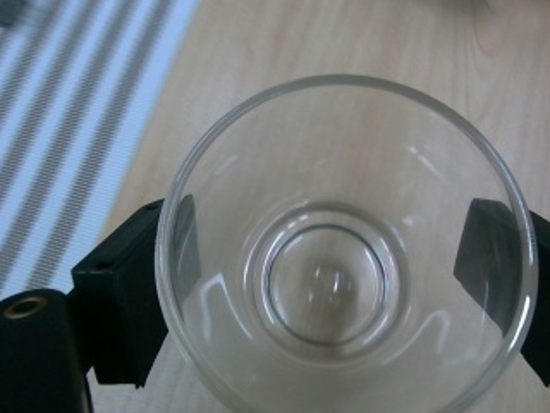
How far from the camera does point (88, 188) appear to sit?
0.203 meters

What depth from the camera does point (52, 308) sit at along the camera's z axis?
0.209 feet

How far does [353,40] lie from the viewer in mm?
211

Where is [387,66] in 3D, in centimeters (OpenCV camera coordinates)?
(6.3, -7.8, 20.4)

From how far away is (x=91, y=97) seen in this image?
0.718 ft

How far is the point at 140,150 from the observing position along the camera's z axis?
0.678 ft

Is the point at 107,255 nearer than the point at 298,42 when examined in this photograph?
Yes

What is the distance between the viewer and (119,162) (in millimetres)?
205

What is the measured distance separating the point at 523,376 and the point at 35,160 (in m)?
0.265

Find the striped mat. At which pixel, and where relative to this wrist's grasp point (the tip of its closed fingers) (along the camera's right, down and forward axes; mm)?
(24,129), offset (-157, -51, 105)

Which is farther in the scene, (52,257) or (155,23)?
(155,23)

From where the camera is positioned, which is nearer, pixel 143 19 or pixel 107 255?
pixel 107 255

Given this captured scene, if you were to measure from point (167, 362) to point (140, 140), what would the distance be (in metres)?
0.116

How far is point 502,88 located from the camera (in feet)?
0.630

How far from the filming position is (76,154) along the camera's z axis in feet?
0.687

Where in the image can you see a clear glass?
[344, 250]

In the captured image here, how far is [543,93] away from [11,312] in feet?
0.778

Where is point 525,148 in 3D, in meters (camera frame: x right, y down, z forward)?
(0.127, -0.029, 0.182)
